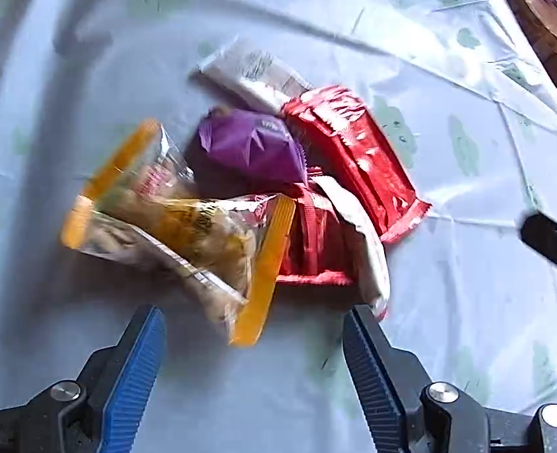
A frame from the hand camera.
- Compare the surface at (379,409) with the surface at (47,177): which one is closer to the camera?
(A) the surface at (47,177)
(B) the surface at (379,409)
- (B)
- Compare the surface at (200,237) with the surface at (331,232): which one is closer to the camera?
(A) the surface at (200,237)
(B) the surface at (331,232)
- (A)
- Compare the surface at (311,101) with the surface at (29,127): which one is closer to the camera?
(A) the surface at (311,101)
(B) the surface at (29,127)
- (B)
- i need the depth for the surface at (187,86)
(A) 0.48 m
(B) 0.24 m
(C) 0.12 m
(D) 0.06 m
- (B)
